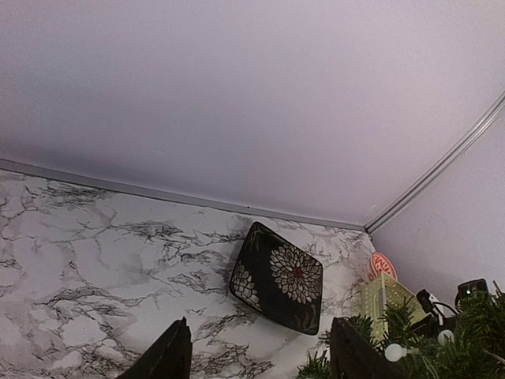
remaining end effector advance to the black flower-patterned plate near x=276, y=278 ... 0.322 m.
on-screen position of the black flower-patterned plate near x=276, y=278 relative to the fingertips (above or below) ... Above.
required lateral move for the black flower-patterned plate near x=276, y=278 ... Right.
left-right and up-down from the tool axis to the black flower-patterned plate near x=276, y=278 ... Right 0.035 m, down 0.266 m.
